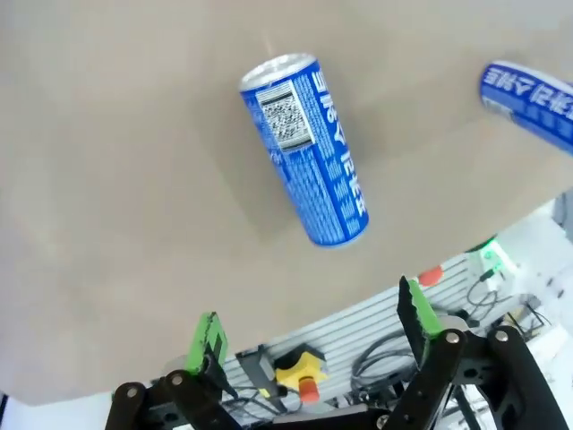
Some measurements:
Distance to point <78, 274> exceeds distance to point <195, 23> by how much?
9.0 cm.
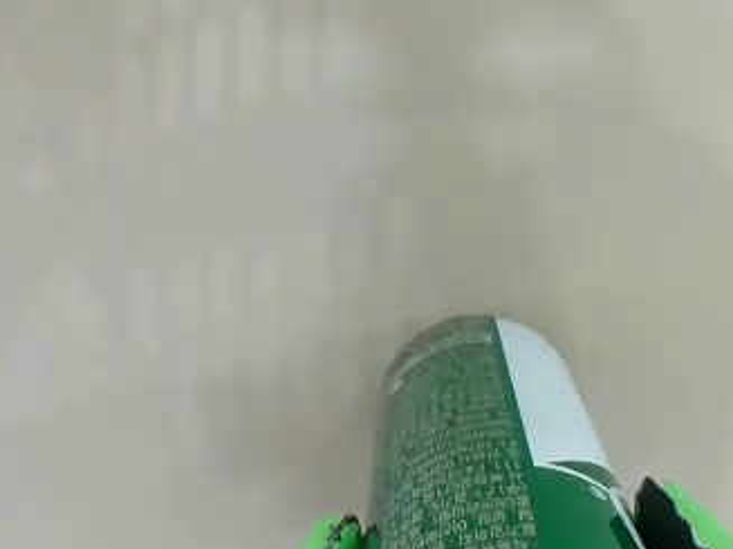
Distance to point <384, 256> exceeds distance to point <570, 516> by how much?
9.3 cm.
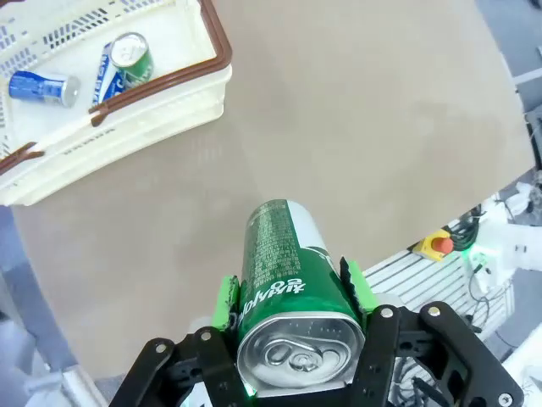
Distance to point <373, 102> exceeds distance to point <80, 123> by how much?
27.0 cm.
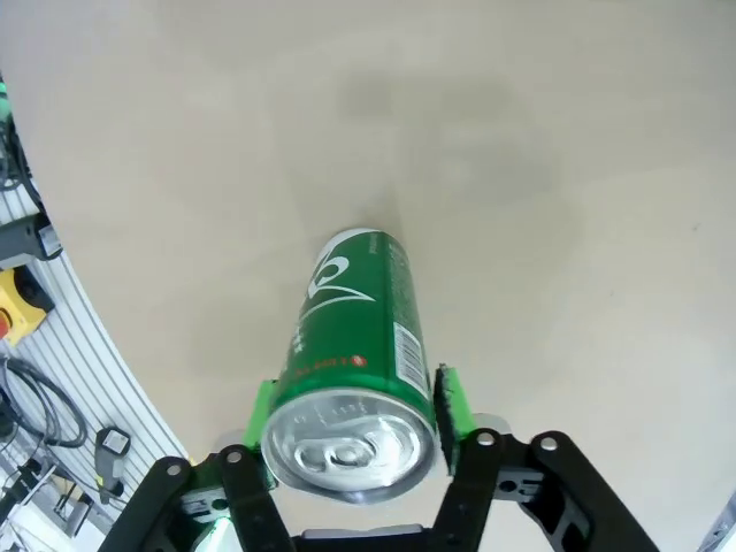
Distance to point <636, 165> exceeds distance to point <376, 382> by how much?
9.2 cm.
